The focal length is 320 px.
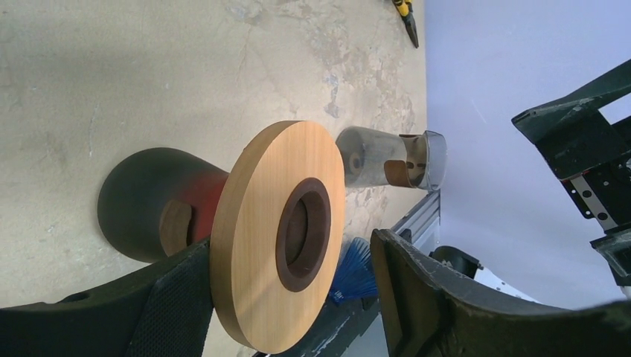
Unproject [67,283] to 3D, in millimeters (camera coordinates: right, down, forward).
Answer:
(-172, 70, 214)

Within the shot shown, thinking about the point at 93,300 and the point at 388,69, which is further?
the point at 388,69

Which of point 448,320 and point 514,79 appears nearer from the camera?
point 448,320

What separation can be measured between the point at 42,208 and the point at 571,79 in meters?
0.775

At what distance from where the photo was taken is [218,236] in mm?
116

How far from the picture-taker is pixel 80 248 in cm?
21.8

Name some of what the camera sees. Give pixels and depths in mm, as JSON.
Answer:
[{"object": "black-footed dripper", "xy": [276, 238], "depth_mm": 139}]

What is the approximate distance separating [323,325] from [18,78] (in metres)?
0.422

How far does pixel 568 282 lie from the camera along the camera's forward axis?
68.4cm

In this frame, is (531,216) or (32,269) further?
(531,216)

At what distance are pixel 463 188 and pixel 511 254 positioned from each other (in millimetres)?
188

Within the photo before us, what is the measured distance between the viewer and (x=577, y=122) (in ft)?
0.828

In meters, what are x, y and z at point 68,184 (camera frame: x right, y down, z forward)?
(-0.167, 0.002, 0.209)

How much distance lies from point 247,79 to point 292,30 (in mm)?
90

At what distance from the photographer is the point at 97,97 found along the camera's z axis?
0.218 m

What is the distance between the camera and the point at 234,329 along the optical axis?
122mm

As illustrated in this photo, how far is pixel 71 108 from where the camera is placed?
0.207 metres

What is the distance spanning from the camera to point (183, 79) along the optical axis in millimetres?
265
